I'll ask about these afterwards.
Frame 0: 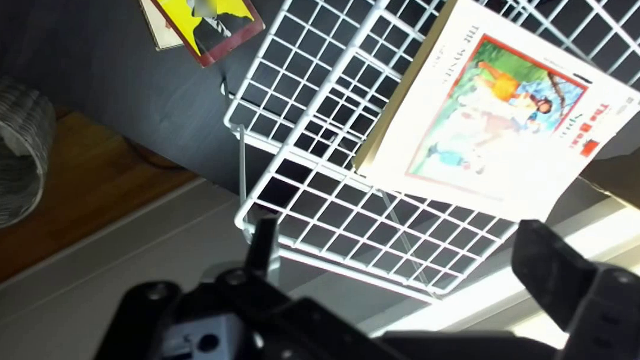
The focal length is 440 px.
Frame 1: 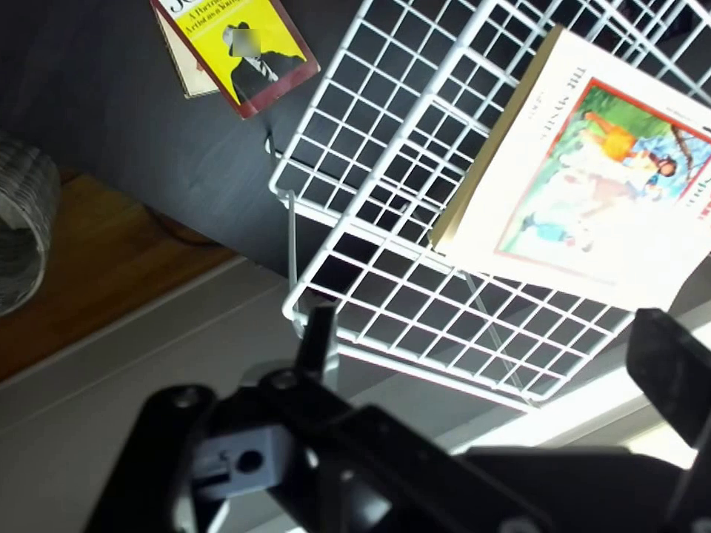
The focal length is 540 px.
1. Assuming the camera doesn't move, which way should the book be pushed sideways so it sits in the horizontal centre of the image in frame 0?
left
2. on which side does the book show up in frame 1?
right
